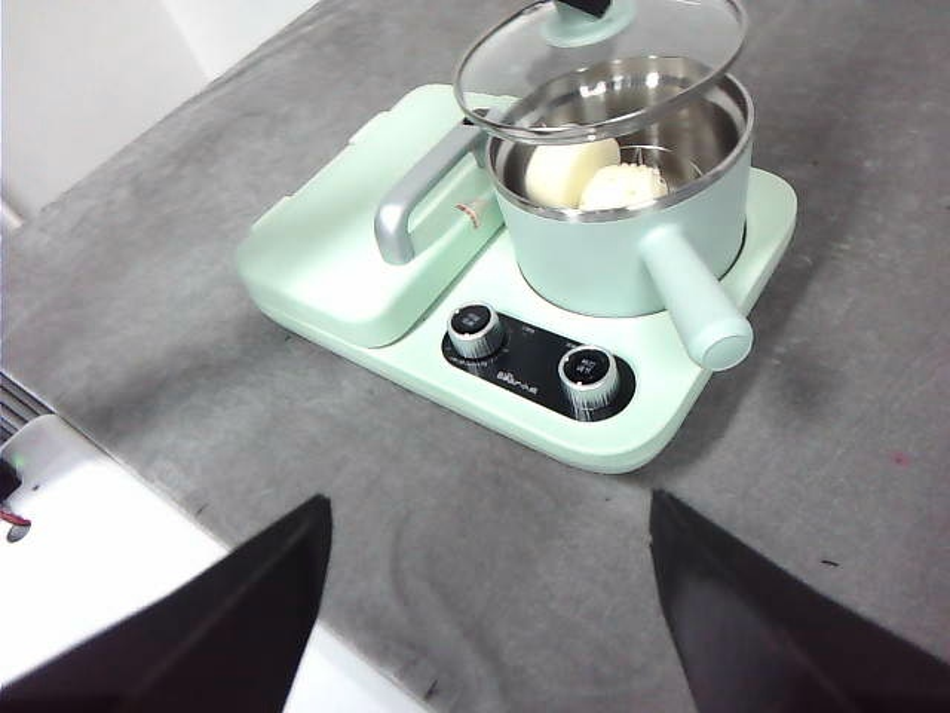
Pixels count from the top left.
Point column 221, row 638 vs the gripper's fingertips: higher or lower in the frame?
lower

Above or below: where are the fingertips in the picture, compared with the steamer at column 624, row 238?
below

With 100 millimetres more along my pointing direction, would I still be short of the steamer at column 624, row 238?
yes

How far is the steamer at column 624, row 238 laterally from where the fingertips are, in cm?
7.5 centimetres right

